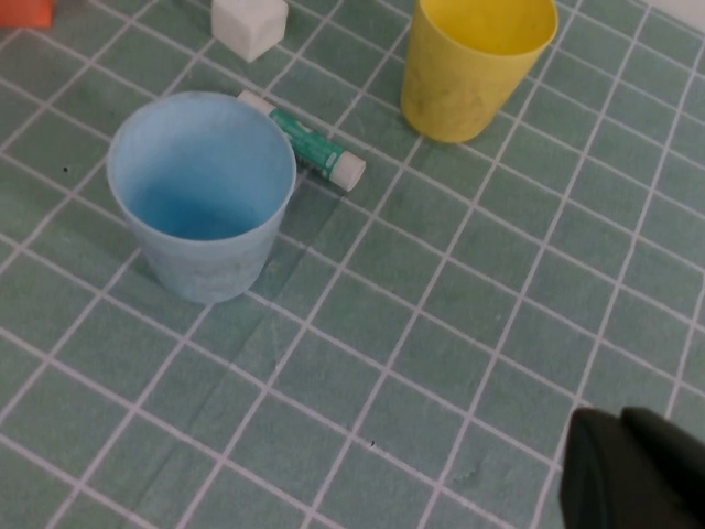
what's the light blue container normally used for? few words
holding drinks or small items
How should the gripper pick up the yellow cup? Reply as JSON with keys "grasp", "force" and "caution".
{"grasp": "pinch the rim with one finger inside and one outside", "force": "light", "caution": "thin wall may flex, and the cup could tip if pushed sideways"}
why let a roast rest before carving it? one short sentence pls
Resting lets the meat hold on to more of its juices when it's cut.
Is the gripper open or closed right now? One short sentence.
I can't tell for sure, since only a dark part that may be the gripper shows at the bottom right corner.
camera to the blue cup at pixel [205, 197] distance pls
Use a full sentence.
From the viewpoint of this photo, the blue cup at pixel [205, 197] is 0.357 m away.
